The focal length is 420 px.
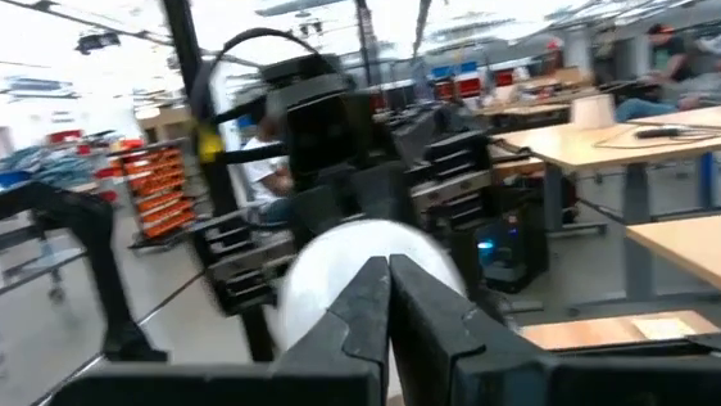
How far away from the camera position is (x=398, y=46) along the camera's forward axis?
430.9cm

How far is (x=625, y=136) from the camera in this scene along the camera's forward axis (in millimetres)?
2036

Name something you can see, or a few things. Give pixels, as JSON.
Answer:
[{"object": "globe", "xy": [322, 270]}]

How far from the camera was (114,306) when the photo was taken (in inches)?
26.55

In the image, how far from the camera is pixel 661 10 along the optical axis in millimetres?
4194

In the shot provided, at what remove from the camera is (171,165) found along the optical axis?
13.889ft

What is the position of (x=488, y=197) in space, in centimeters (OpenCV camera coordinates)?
(7.7, -0.4, 25.4)

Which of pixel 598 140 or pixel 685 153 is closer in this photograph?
pixel 685 153

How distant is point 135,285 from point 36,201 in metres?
3.327

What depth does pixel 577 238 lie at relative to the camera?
286.5 centimetres

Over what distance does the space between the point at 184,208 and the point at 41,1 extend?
2093 mm

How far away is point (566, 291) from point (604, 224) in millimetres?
1035

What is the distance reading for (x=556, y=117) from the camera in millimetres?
3405

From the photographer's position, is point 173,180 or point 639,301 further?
point 173,180

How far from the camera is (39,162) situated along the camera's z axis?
3.284m

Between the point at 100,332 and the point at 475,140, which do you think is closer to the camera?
the point at 475,140

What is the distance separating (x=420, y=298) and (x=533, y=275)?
2.566 metres

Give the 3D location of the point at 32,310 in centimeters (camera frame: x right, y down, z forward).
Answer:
(-263.3, 86.0, 321.2)
